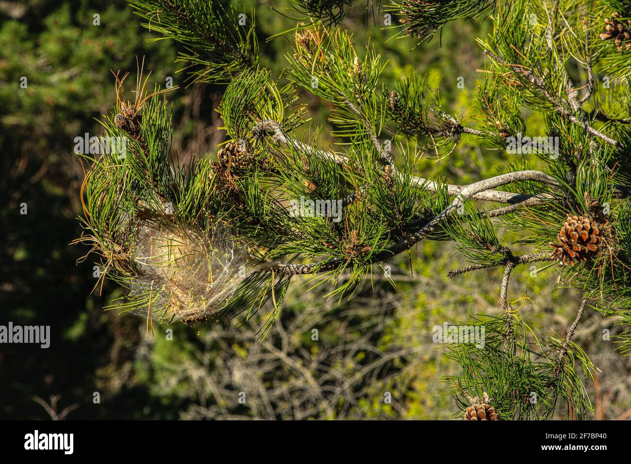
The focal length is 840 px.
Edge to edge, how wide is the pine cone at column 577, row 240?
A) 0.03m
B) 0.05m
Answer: B
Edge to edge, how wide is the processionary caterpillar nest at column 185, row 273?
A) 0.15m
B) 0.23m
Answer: A
